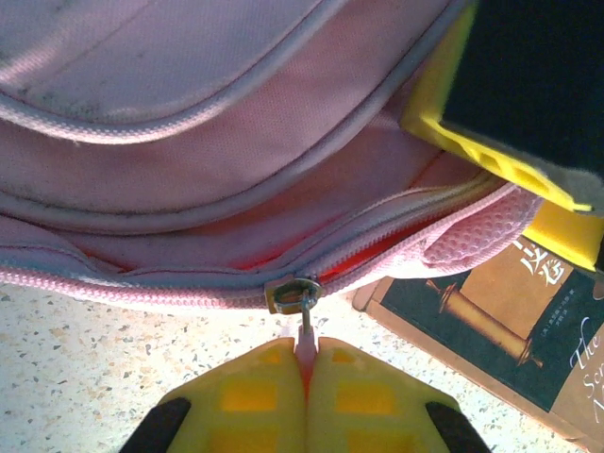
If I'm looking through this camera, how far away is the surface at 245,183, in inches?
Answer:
The camera is 5.0 in from the surface at 245,183.
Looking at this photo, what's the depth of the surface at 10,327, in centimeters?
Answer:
Depth: 13.7 cm.
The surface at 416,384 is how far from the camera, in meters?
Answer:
0.068 m.
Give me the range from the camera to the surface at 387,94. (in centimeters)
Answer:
Somewhere near 13.0 cm.
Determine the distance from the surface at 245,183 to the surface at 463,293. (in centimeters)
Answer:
About 12.3 cm, straight-line.
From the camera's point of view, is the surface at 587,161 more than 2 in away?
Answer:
Yep.
